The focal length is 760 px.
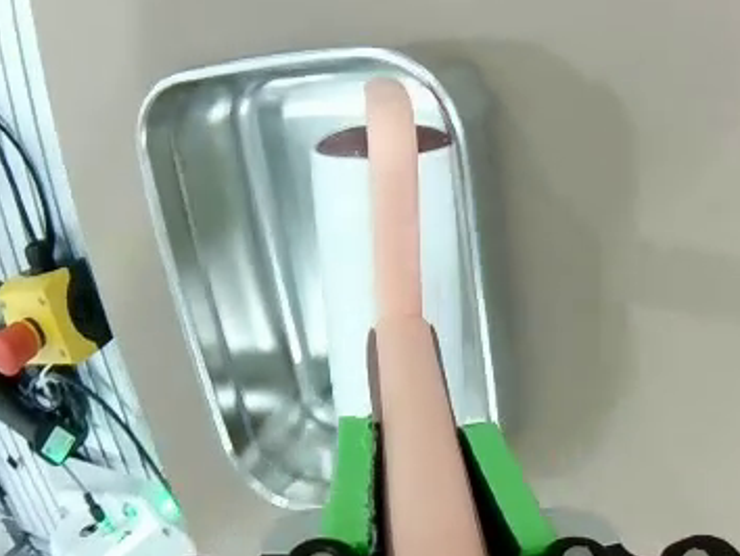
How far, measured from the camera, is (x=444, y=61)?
0.857ft

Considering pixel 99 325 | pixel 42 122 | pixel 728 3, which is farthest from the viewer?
pixel 99 325

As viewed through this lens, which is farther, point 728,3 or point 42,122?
point 42,122

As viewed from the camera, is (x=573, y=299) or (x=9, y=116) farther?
(x=9, y=116)

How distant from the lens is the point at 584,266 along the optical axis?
0.269m

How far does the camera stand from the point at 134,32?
0.321 metres

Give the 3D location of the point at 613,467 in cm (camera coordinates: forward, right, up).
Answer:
(29.7, 10.0, -7.9)

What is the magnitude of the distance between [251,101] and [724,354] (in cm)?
20.7

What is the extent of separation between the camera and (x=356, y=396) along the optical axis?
0.752 ft

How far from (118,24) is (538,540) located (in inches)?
11.66

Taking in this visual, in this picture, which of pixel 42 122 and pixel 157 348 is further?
pixel 42 122

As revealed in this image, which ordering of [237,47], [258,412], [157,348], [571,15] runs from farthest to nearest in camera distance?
1. [157,348]
2. [258,412]
3. [237,47]
4. [571,15]

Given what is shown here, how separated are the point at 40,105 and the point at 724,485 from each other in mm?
561

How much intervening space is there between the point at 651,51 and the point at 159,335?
282 millimetres

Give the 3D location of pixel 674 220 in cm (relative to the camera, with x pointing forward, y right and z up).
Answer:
(24.6, 10.4, 2.0)

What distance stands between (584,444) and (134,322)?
0.792ft

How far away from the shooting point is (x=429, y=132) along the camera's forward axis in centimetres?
22.4

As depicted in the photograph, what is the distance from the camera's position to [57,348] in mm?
605

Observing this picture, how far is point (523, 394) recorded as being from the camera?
0.303 meters

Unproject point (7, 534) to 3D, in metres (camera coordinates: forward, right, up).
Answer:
(0.953, -0.521, -0.359)

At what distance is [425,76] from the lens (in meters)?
0.209

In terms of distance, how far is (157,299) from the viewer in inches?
15.04

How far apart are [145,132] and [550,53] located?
14.6 cm
